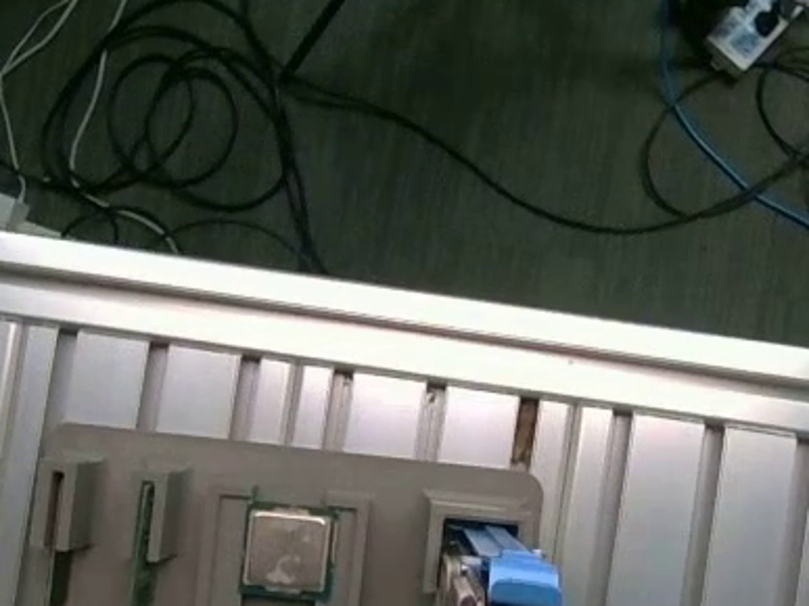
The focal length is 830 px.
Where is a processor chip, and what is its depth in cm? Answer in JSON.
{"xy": [289, 542], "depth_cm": 32.7}
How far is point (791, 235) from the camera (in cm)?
116.6
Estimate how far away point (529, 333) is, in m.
0.349
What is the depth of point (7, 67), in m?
1.200
